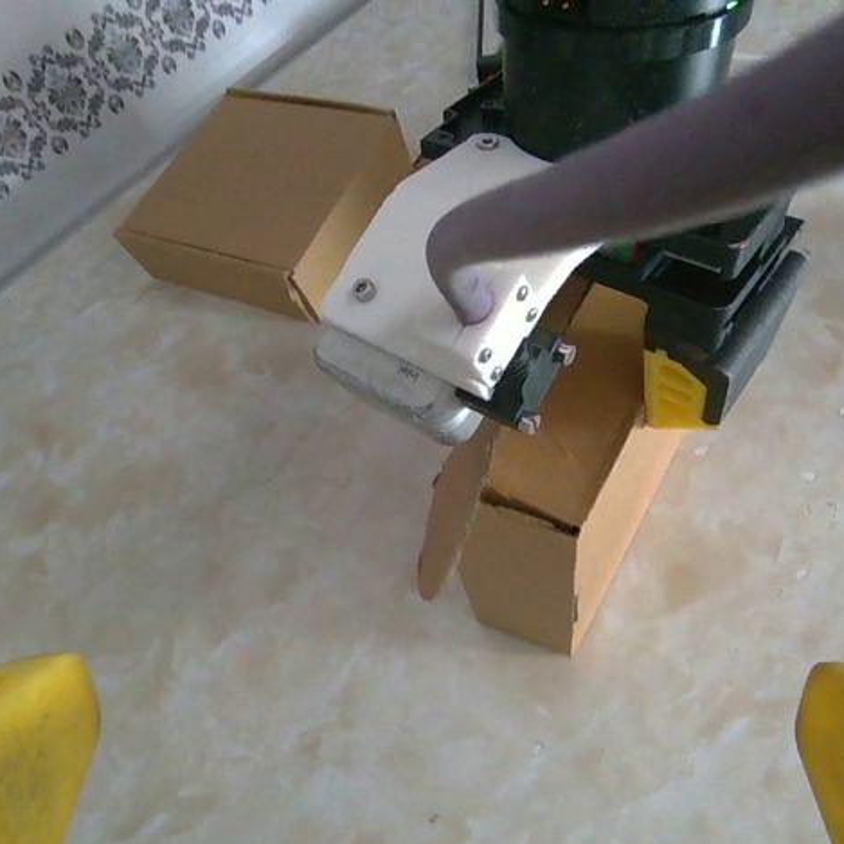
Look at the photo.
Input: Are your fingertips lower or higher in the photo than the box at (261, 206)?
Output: lower
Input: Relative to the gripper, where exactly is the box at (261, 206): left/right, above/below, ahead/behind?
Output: left 12.3 centimeters, up 0.4 centimeters, forward 42.4 centimeters
